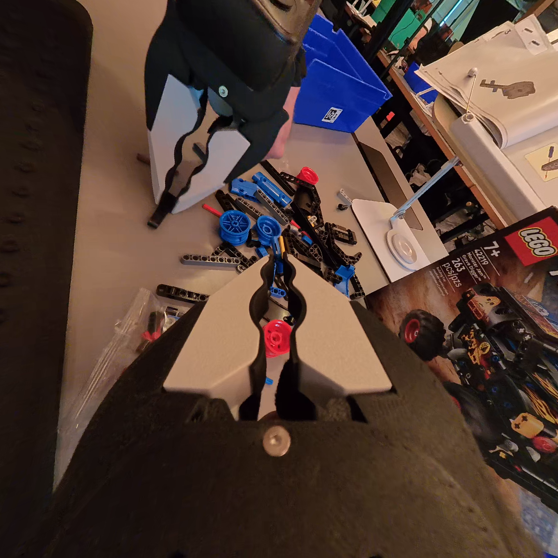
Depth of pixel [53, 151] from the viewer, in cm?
17.9cm.
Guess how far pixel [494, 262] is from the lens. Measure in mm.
213mm.
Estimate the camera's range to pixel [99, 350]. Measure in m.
0.156m.
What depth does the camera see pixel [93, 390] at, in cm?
14.5cm.
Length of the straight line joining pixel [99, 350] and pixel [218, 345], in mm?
132mm.
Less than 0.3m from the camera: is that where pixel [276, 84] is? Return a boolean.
True
